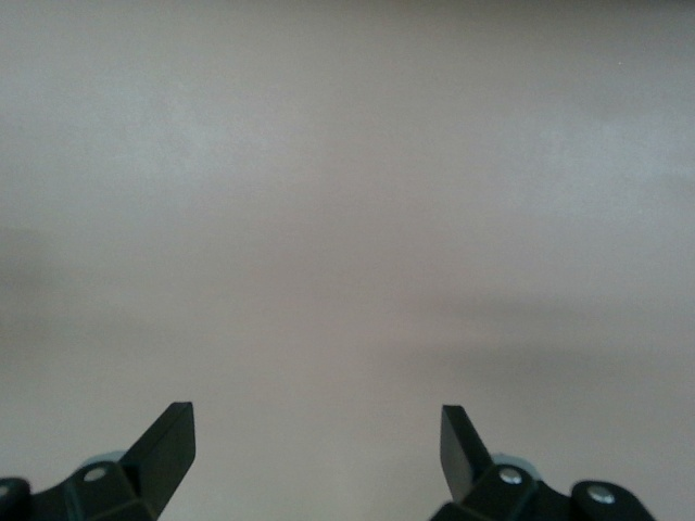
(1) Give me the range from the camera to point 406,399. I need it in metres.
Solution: 0.586 m
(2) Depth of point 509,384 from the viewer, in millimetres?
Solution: 582 mm
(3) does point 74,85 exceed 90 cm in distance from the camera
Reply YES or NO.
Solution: NO
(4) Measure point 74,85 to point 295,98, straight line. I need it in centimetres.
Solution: 28.4 cm
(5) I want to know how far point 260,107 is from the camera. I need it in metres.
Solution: 0.534 m
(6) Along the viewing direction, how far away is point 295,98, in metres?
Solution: 0.532 m
